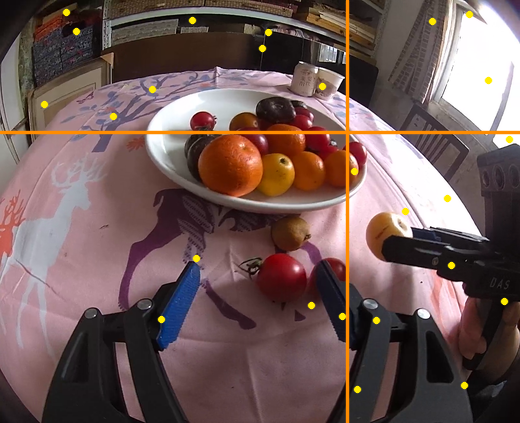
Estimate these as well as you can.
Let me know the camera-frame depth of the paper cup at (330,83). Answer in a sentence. In this image, the depth of the paper cup at (330,83) is roughly 41.7 centimetres.
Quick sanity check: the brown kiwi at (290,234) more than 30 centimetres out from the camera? No.
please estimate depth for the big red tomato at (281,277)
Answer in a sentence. The range from the camera to the big red tomato at (281,277) is 11.4 centimetres.
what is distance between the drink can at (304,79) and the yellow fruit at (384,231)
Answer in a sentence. Going straight from the drink can at (304,79) to the yellow fruit at (384,231) covers 46.1 centimetres.
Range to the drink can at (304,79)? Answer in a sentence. The camera's distance to the drink can at (304,79) comes out to 41.3 centimetres.
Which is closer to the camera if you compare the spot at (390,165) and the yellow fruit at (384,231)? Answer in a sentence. Out of the spot at (390,165) and the yellow fruit at (384,231), closest to the camera is the yellow fruit at (384,231).
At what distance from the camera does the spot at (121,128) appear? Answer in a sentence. The distance from the camera to the spot at (121,128) is 23.2 centimetres.
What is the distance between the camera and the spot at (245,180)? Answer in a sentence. The camera's distance to the spot at (245,180) comes out to 13.1 centimetres.
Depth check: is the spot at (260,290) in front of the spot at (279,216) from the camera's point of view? Yes.
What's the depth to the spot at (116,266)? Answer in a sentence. Looking through the camera, the spot at (116,266) is about 12.0 centimetres away.
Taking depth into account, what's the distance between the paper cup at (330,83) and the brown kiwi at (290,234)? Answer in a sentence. The distance of the paper cup at (330,83) from the brown kiwi at (290,234) is about 48.2 centimetres.
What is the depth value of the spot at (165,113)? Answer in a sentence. The camera is separated from the spot at (165,113) by 20.4 centimetres.
